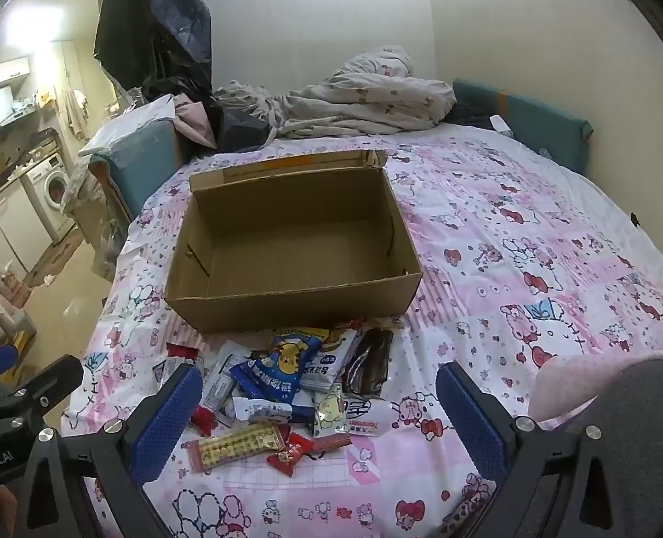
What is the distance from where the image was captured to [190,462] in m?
0.20

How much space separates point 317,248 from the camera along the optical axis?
42.3 centimetres

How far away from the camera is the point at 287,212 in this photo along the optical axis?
0.42 meters

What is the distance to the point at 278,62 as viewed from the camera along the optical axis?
137.2cm

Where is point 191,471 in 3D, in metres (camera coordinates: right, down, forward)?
(-0.135, 0.195, 0.197)

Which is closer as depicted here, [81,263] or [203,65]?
[203,65]

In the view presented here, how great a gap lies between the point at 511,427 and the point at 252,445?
0.23 metres

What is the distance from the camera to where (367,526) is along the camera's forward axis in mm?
162

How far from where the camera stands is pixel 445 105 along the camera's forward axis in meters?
1.00

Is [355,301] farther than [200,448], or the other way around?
[355,301]

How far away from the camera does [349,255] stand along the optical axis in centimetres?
41.4

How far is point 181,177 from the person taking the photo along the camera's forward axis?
0.80 m

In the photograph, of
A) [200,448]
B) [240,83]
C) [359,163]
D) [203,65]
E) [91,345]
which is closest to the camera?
[200,448]

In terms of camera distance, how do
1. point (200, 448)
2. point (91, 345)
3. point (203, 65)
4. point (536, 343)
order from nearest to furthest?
1. point (200, 448)
2. point (536, 343)
3. point (91, 345)
4. point (203, 65)

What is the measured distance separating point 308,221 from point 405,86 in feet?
2.75

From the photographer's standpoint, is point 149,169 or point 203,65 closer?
point 149,169

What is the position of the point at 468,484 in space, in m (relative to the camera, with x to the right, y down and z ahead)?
(0.126, 0.189, 0.175)

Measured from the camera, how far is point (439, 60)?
139.1cm

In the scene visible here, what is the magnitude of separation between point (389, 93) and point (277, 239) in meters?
0.85

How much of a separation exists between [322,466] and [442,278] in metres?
0.28

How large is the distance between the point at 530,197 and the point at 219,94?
1.25 metres

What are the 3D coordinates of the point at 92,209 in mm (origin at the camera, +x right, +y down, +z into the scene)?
(-804, -217, 690)

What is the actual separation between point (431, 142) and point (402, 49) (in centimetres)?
74.5
